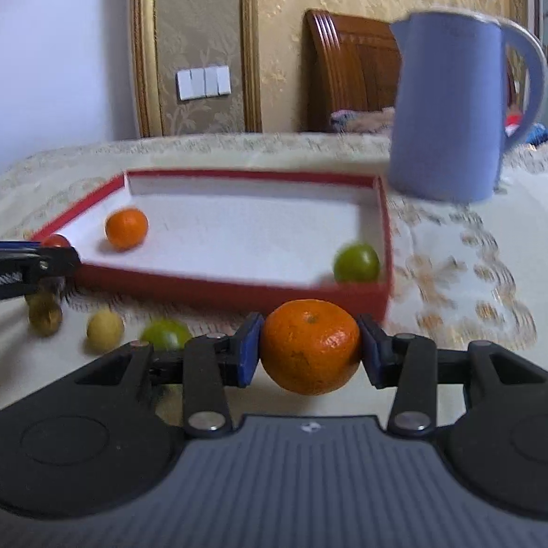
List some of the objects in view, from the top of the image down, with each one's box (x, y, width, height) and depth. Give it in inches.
blue plastic pitcher: [388, 7, 160, 196]; 14.7 in
wooden chair: [305, 9, 210, 122]; 48.9 in
white light switch: [216, 66, 15, 29]; 39.9 in
white light switch: [204, 66, 14, 31]; 39.0 in
white light switch: [190, 68, 16, 30]; 38.1 in
white light switch: [176, 69, 21, 31]; 38.1 in
red and white tray: [33, 170, 359, 151]; 12.5 in
green lime: [333, 243, 47, 40]; 9.4 in
small yellow fruit: [28, 296, 34, 41]; 7.8 in
small yellow fruit: [87, 309, 37, 45]; 7.6 in
green lime: [139, 318, 53, 32]; 7.1 in

